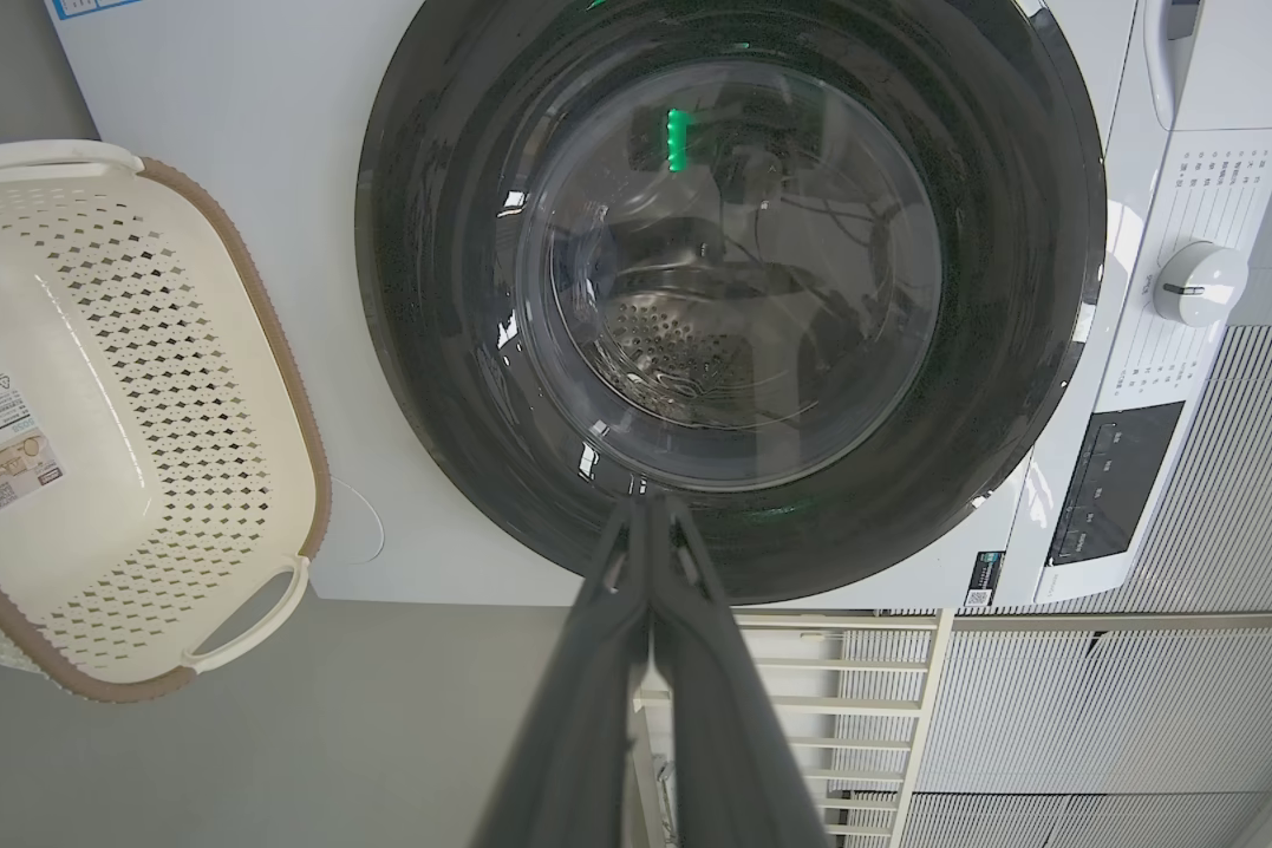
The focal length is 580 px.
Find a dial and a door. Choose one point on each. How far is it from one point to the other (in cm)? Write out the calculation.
Dial: pixel (1198, 282), depth ≈ 32.7 cm
Door: pixel (444, 295), depth ≈ 36.4 cm
Gap in the image plane ≈ 45.4 cm
Depth gap = 36.4 - 32.7 = 3.7 cm
Straight-line distance = √(gap in the image plane² + depth gap²) = √(45.4² + 3.7²) = 45.6 cm
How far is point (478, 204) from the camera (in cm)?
35.2
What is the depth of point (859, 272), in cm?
37.4
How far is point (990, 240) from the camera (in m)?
0.330
